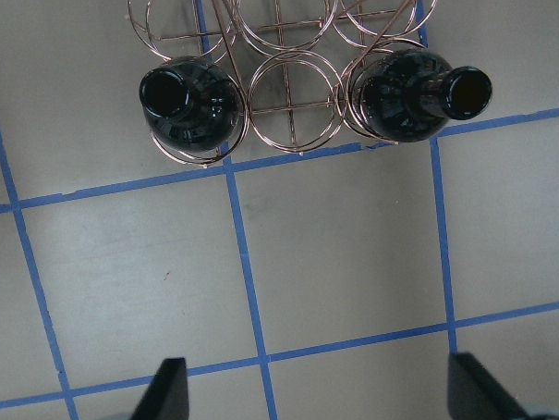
<question>distance from camera to the surface at (424, 71)?</question>
<answer>About 293 millimeters</answer>
<question>Depth reading at the surface at (43, 21)?</question>
<answer>About 450 millimeters</answer>
<question>Please report the distance between the lens and the surface at (488, 374).</question>
<answer>About 128 millimeters</answer>
